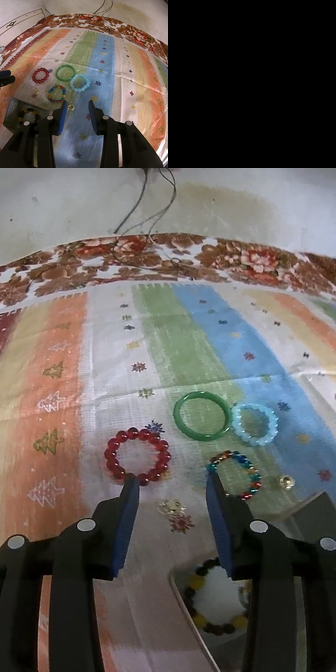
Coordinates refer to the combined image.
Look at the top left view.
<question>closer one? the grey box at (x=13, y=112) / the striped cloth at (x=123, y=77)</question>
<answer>The grey box is nearer the lens.</answer>
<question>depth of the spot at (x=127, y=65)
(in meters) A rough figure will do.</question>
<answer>0.34 meters.</answer>
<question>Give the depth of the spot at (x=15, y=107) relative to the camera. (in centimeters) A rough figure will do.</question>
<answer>Estimated at 16 centimeters.</answer>
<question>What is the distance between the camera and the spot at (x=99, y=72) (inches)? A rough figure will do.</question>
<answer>Close to 12 inches.</answer>
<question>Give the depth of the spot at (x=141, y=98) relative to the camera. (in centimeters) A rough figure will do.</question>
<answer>I'd say 25 centimeters.</answer>
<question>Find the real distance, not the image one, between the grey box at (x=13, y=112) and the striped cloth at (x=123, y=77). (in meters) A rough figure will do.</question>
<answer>Looks like 0.42 meters.</answer>
